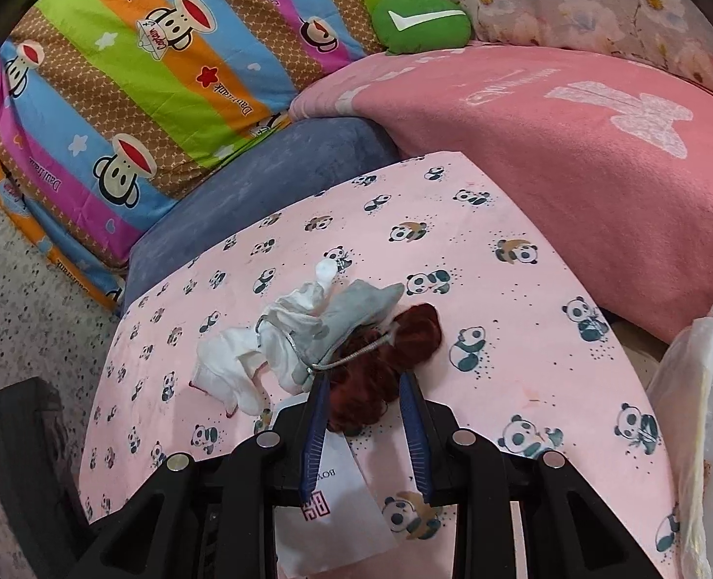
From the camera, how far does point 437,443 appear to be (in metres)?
0.076

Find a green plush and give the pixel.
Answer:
(420, 21)

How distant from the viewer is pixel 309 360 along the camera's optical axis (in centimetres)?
18.7

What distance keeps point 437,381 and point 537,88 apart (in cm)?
44.7

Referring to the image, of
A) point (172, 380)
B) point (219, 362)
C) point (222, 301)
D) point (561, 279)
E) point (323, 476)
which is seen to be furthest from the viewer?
point (222, 301)

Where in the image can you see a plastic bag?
(712, 397)

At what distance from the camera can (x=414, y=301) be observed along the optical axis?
21.9 centimetres

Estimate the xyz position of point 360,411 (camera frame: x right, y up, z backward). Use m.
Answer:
(0.002, -0.068, -0.158)

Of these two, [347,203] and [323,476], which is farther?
[347,203]

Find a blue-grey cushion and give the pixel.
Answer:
(264, 177)

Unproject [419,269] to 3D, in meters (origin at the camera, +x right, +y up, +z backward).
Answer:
(0.050, 0.016, -0.238)

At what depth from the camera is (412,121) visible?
470mm

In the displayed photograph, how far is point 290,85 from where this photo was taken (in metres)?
0.794

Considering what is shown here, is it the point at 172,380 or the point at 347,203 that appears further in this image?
the point at 347,203

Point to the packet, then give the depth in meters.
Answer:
(332, 518), 0.139 meters

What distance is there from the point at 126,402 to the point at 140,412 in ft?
0.187

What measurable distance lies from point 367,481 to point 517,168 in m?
0.394

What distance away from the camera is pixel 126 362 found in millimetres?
357

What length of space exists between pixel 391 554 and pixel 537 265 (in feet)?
0.704

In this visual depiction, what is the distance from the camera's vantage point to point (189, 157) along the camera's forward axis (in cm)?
73.0

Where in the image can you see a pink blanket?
(580, 188)

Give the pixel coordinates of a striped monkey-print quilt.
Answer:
(118,104)

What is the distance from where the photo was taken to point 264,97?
30.25 inches
